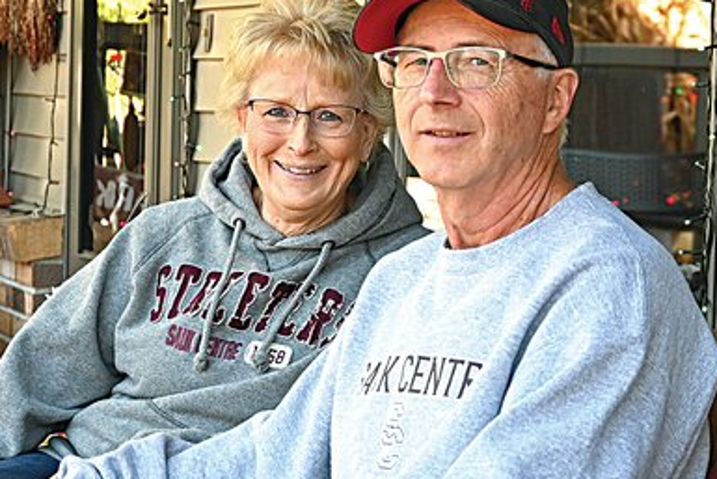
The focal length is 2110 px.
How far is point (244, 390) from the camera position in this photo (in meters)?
2.91

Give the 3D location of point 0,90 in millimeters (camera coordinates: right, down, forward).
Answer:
(-1157, -483, 6842)

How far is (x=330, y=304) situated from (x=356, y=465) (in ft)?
2.21

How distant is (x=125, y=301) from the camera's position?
121 inches

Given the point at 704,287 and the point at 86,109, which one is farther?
the point at 86,109

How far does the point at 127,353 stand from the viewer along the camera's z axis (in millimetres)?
3052

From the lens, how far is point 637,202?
3343mm

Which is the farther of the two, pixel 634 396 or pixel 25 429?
pixel 25 429

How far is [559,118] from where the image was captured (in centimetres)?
236

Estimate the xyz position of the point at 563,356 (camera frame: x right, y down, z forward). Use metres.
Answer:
(0.20, 0.11, 2.05)

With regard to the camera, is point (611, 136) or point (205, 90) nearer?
point (611, 136)

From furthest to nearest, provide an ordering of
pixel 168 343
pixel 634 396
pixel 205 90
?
1. pixel 205 90
2. pixel 168 343
3. pixel 634 396

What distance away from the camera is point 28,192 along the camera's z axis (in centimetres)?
668

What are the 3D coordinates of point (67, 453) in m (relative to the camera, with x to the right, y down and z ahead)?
(-0.42, 0.31, 3.06)

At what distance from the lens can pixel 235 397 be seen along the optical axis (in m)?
2.91

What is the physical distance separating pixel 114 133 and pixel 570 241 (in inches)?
149

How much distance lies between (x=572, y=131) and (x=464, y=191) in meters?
1.19

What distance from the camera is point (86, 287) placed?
310cm

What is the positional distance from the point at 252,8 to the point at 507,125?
264 cm

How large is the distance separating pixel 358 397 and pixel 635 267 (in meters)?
0.40

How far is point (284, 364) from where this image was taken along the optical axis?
2950 mm

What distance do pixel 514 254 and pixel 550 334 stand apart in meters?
0.20

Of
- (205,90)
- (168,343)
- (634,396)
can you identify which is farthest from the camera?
(205,90)
